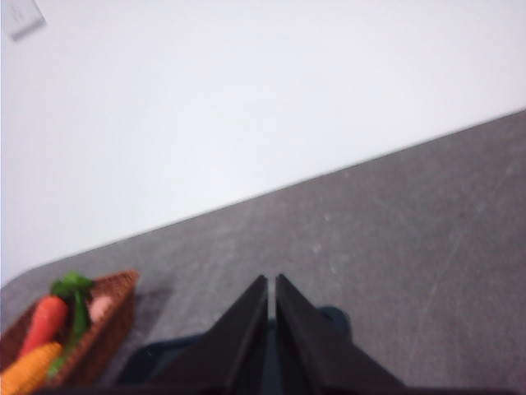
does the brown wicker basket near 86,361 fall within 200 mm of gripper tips No
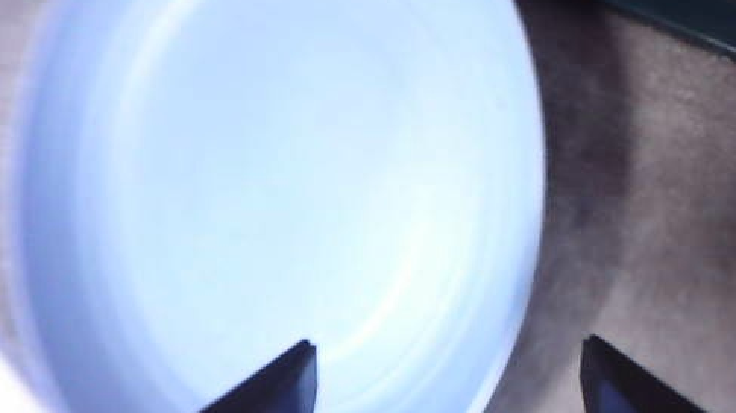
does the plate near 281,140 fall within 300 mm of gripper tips Yes
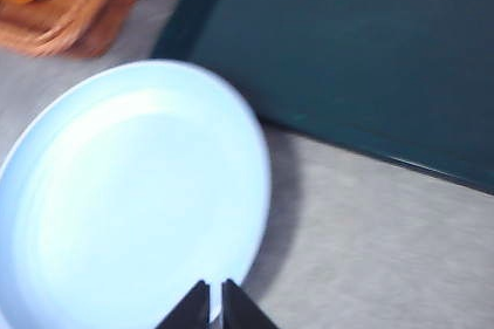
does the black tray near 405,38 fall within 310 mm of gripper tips Yes
